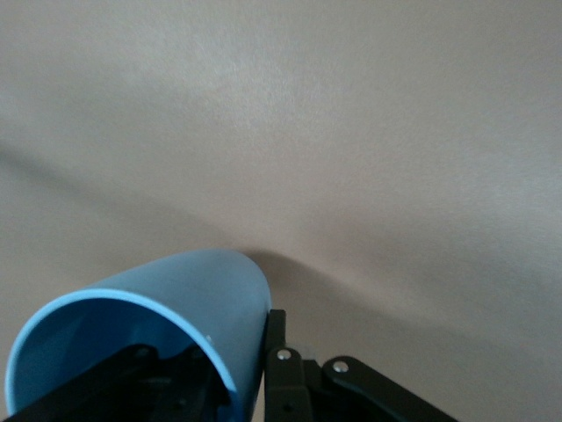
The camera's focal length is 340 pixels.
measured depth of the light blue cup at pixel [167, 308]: 3.8 in
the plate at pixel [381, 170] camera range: no plate in this image
